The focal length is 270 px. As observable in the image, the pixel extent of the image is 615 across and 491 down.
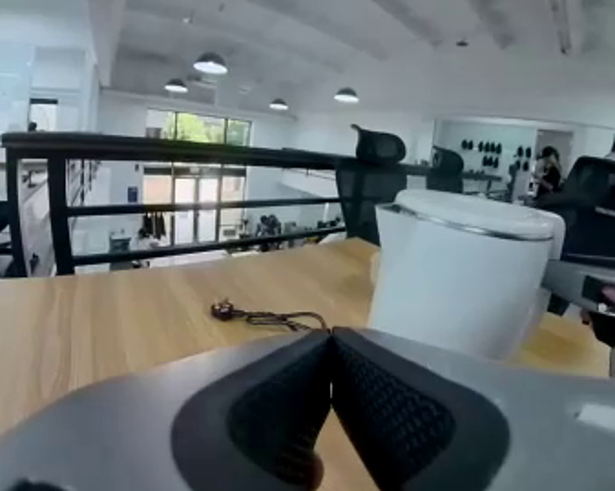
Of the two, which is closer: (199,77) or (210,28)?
(210,28)

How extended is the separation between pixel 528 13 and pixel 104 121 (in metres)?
8.50

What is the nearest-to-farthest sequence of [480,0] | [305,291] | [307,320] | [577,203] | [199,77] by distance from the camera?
[307,320] → [305,291] → [577,203] → [480,0] → [199,77]

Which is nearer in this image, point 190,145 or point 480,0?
point 190,145

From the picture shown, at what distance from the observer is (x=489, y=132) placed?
4.45 m

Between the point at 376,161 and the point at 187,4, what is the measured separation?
16.408ft

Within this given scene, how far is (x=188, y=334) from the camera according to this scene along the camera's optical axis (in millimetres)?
415

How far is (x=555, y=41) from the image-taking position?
9.005ft

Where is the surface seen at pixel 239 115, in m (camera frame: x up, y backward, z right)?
(3.045, -6.056, -1.678)

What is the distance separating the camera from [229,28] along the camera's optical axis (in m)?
4.25

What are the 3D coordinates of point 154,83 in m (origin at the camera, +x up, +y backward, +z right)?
(3.638, -5.370, -3.727)

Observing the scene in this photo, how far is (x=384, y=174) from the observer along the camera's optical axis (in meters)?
1.26

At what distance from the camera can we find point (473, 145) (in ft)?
15.64

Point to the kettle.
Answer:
[462, 265]

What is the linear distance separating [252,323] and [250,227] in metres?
7.97

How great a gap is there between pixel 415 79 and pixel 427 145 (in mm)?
1470

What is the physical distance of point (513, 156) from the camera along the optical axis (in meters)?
4.31

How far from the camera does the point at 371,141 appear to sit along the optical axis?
1147 mm
